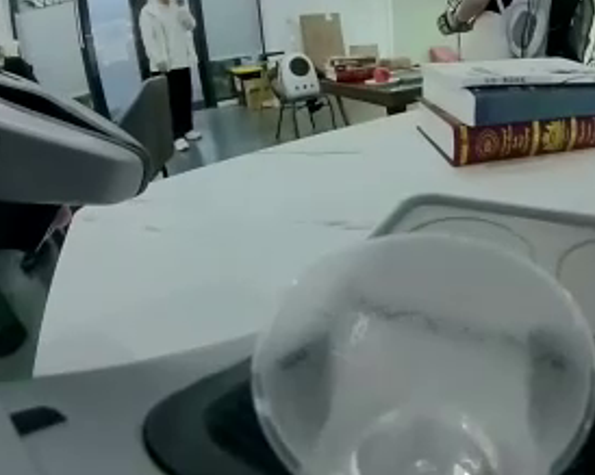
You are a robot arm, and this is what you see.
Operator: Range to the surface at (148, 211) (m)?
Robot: 0.387 m
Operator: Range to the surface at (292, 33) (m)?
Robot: 4.782 m
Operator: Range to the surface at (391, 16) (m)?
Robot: 4.872 m
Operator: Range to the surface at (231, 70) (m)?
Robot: 4.874 m
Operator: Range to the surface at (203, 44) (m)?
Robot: 4.798 m
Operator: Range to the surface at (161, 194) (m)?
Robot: 0.423 m
